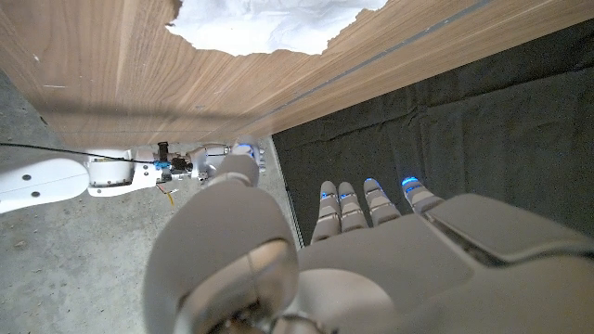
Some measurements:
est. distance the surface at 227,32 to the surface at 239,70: 109 millimeters
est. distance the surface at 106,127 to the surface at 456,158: 974 millimeters
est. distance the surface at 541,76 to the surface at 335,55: 501 millimeters
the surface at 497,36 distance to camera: 376 millimeters
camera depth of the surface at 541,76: 465 millimeters
